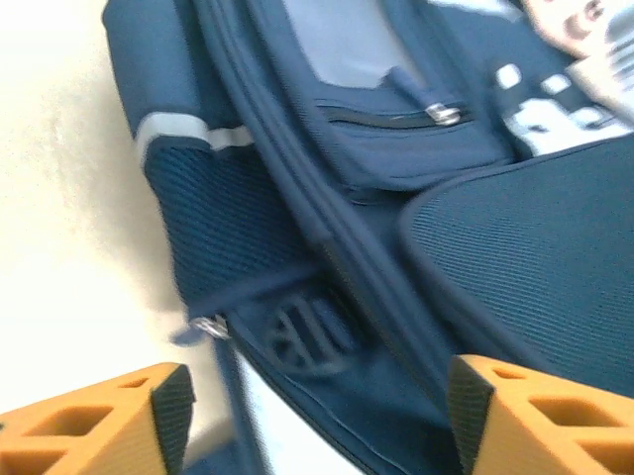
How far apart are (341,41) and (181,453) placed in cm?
20.8

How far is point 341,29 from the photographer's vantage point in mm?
218

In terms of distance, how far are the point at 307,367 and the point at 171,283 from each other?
9.2 centimetres

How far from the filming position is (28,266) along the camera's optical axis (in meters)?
0.176

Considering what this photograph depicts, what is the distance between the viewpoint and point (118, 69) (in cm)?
16.4

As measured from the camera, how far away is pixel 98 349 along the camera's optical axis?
0.599 ft

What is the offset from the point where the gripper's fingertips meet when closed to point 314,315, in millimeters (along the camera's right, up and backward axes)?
(0, 0, -69)

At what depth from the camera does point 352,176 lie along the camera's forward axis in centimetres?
15.9

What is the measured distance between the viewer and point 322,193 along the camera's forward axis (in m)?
0.152

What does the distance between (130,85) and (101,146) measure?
0.196 feet

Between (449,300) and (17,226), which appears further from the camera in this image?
(17,226)

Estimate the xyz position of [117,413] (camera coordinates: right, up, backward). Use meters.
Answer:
(-0.035, -0.032, -0.068)

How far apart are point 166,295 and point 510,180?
182mm

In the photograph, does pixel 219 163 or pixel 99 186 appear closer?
pixel 219 163

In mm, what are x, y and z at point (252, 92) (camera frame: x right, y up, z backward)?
(-25, 60, -161)

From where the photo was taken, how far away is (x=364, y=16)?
23.0 cm

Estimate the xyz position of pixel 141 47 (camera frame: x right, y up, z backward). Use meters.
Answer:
(-0.073, 0.080, -0.162)

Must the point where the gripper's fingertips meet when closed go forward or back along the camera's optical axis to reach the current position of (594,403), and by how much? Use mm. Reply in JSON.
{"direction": "back", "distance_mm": 27}

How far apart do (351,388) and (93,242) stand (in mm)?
143

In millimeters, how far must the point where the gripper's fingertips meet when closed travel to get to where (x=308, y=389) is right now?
67

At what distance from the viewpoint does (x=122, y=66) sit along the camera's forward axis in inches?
6.40

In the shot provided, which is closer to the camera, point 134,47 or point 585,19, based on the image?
point 134,47

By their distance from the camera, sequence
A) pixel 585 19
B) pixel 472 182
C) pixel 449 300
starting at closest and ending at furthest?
pixel 449 300, pixel 472 182, pixel 585 19

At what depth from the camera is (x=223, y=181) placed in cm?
16.3

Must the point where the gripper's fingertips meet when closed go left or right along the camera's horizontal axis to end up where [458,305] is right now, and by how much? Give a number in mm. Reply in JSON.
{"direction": "right", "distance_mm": 52}

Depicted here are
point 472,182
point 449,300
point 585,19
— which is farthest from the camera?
point 585,19

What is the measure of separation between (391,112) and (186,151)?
0.336 ft
